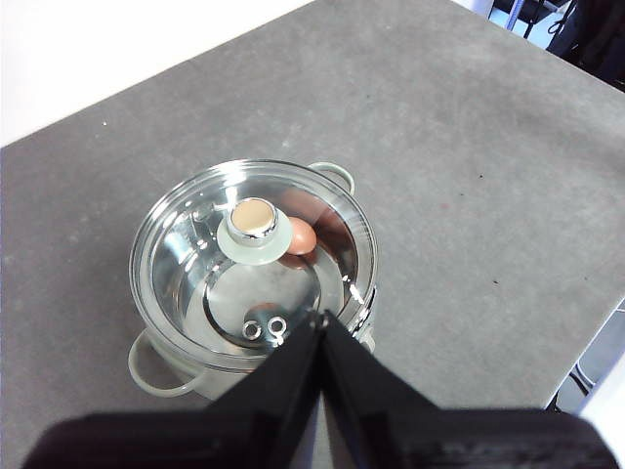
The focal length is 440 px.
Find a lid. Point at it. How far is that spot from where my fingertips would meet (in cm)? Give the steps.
Where the fingertips would meet: at (319, 324), depth ≈ 13.3 cm
Lid: at (220, 287), depth ≈ 54.7 cm
Forward = object depth − fingertip depth = 54.7 − 13.3 = 41.4 cm
Right of the fingertips ≈ -12.3 cm
Down from the fingertips ≈ 3.8 cm
Distance = √(forward² + right² + down²) = √(41.4² + (-12.3)² + 3.8²) = 43.4 cm
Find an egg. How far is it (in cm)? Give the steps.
Position in the image: (305, 238)
Edge pixels: (300, 254), (303, 220)
Span in pixels = √((303 − 300)² + (254 − 220)²) = 34 px
True span ≈ 4.1 cm
Depth = focal length × true span / span in pixels = 440 × 4.1 / 34 = 53.1 cm
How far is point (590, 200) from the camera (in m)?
0.679
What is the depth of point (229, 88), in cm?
78.7
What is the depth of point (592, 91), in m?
0.828
